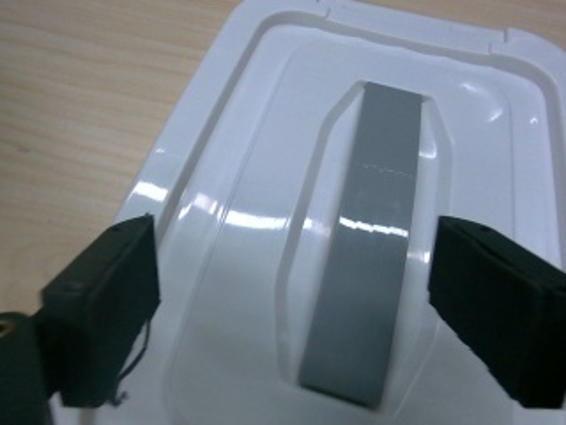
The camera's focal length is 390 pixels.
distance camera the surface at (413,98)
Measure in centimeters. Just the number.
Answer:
18.1
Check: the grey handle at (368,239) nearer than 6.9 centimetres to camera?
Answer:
No
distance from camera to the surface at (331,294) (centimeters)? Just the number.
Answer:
13.6
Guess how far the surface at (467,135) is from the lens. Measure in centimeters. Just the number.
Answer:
17.1
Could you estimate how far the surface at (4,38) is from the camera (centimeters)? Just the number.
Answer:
18.5
